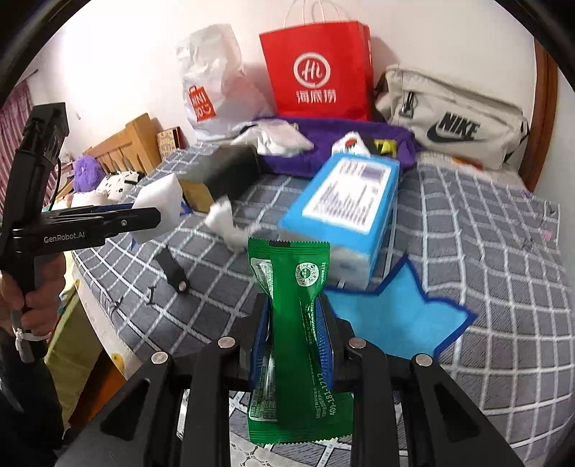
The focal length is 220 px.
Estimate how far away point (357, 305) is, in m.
0.190
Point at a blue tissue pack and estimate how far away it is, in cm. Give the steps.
Pixel: (344, 208)
Edges: (296, 200), (386, 227)
Size in pixels = sqrt((386 - 296)**2 + (227 - 200)**2) = 94 px
Real size ~ 9.0 cm
Distance = focal length * real size / size in pixels = 220 * 9.0 / 94 = 21.1 cm
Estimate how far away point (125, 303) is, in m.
0.226
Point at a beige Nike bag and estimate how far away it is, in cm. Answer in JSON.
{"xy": [452, 119], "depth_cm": 29.5}
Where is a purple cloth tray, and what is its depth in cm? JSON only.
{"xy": [322, 132], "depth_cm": 45.2}
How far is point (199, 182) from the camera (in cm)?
27.2
